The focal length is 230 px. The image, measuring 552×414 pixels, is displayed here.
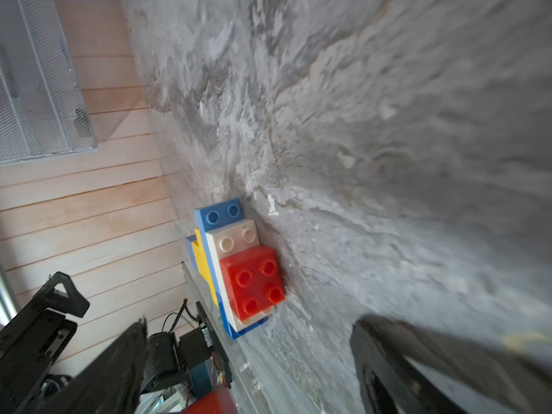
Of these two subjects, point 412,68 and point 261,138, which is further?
point 261,138

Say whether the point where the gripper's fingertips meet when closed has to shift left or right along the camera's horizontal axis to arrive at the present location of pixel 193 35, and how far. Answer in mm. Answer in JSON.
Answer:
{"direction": "left", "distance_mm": 52}

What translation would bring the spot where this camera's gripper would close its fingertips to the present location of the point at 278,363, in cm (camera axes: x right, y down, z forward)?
(1.1, 7.6, 10.7)

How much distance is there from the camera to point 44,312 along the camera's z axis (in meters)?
0.274

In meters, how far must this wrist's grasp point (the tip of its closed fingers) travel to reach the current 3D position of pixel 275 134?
0.086

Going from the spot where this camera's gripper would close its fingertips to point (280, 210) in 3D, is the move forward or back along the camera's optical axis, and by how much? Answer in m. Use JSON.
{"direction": "forward", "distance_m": 0.035}

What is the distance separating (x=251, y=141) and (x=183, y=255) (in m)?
0.645

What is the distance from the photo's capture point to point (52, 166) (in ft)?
1.666

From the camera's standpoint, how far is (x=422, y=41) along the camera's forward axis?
5.7cm

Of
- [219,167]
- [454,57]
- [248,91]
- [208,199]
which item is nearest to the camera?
[454,57]

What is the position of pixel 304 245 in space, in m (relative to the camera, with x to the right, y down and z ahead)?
(0.014, 0.018, 0.119)

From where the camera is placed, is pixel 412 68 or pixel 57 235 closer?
pixel 412 68

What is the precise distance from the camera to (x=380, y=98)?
6.9 centimetres

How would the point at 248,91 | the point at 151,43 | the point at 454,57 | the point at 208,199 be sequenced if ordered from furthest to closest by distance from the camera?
the point at 151,43, the point at 208,199, the point at 248,91, the point at 454,57

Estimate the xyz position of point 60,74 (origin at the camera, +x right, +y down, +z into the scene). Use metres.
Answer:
(-0.446, -0.257, 0.426)

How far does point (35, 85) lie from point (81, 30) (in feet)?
0.609

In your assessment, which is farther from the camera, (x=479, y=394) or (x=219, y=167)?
(x=219, y=167)

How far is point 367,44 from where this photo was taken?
0.221 feet

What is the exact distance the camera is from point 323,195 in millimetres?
98

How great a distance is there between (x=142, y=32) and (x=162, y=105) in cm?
10.0

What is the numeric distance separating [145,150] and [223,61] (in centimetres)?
58.5

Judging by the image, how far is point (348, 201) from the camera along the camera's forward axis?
89 mm

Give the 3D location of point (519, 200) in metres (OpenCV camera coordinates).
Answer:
(0.048, -0.001, 0.052)

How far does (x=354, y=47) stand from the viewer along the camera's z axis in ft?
0.231

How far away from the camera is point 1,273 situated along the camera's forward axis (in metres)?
0.474

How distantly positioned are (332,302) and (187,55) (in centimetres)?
20.7

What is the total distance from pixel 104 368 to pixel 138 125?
67.2 cm
